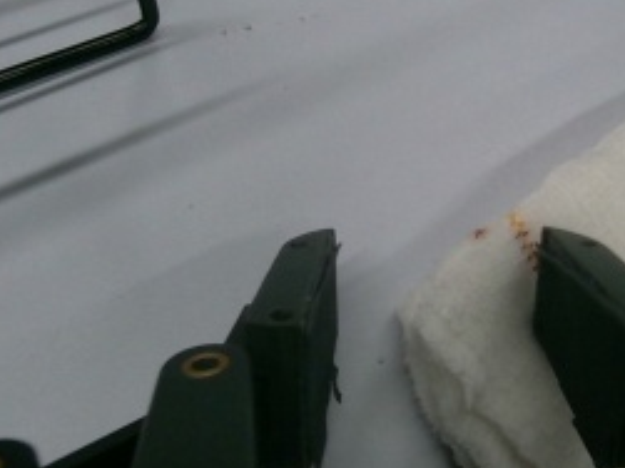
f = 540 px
depth from camera for point 78,150
Give it in inches. Roughly is fine. Reply in plain English.
I'd say 5 inches.
depth from camera for point 210,33
Give it in inches. Roughly is fine. Reply in plain English.
I'd say 6 inches.
depth from camera for point 215,334
Give it in inches. Roughly is fine. Reply in plain English.
I'd say 4 inches.
depth from camera for point 526,118
Give it in inches. Roughly is fine. Reply in plain English.
I'd say 5 inches.
depth from camera for point 56,21
Give it in inches. Roughly is fine. Reply in plain English.
I'd say 6 inches.
depth from camera for point 327,43
Give it in inches. Roughly is fine. Reply in plain English.
I'd say 6 inches.
Straight-line distance, point 78,150 to point 210,33? Give it in inches. Roughly is fine. Reply in plain English.
That's roughly 2 inches.
